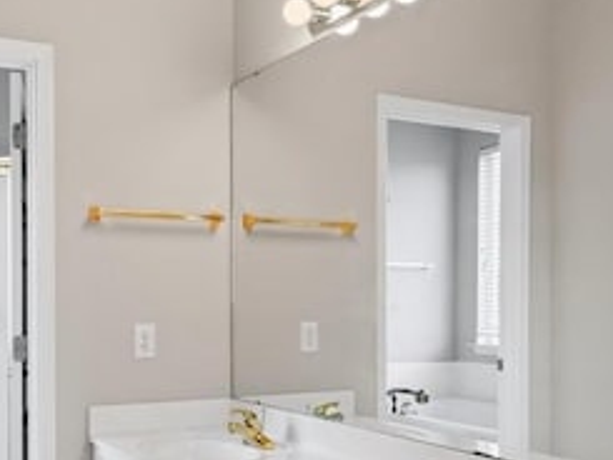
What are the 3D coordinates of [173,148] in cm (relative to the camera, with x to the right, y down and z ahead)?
(-47, -28, 292)

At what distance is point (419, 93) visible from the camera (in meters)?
2.26

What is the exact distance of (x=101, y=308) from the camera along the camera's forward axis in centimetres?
275

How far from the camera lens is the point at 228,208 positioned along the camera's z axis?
3005 millimetres

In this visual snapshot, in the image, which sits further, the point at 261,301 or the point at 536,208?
the point at 261,301

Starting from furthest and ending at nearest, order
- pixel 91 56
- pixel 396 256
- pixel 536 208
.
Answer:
1. pixel 91 56
2. pixel 396 256
3. pixel 536 208

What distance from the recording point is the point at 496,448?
1865 millimetres

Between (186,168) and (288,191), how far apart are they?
1.34ft

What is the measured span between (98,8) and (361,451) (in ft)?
5.56

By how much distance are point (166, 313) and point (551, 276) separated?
146 centimetres

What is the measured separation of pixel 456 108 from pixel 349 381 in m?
0.87

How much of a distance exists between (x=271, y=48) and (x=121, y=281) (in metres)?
0.93

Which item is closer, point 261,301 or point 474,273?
point 474,273

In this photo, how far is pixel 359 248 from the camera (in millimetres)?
2502

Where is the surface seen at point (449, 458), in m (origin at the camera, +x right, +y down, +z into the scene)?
(0.33, 0.54, 1.96)

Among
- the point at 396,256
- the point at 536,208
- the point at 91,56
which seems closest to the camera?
the point at 536,208

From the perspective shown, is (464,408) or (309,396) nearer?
(464,408)

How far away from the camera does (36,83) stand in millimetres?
2711

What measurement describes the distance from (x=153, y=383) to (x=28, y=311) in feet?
1.60

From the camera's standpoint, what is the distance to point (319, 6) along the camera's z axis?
8.49 feet

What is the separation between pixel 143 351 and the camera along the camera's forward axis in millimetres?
2807

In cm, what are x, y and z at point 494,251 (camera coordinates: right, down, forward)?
(43, 5, 198)

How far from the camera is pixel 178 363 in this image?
2.87 meters
